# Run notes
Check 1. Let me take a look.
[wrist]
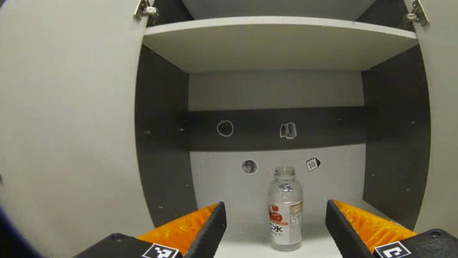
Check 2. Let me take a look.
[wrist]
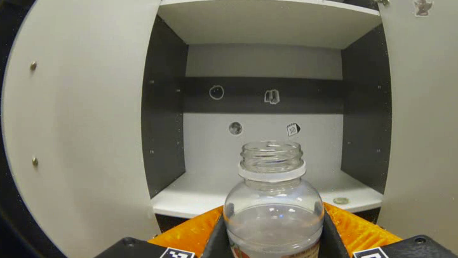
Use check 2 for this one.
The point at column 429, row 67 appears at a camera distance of 0.173 m.
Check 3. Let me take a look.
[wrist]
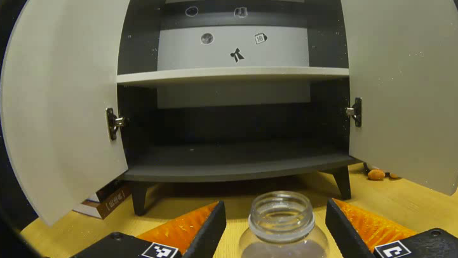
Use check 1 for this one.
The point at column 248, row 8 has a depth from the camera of 0.417 m.
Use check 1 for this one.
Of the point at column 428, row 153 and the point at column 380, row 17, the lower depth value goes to the point at column 428, row 153.
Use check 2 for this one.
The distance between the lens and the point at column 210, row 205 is 0.377 m.
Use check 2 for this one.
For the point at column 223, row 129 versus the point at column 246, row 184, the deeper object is the point at column 223, row 129.
